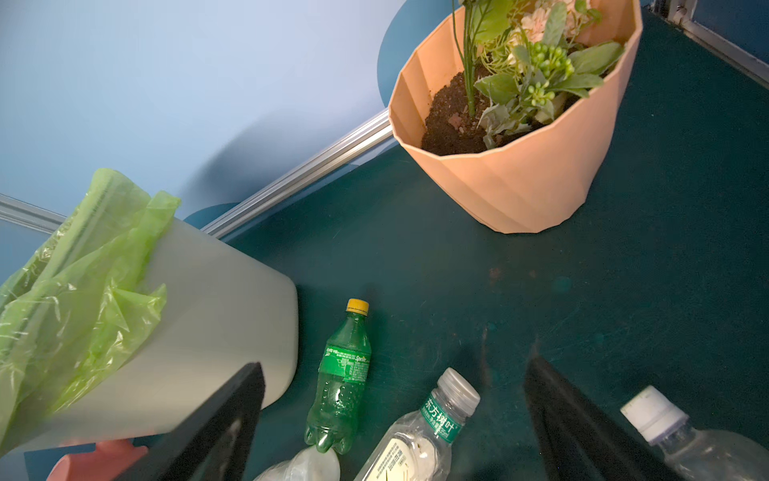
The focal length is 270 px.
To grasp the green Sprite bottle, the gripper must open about 6 cm.
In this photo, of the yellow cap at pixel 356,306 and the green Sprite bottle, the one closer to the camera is the green Sprite bottle.
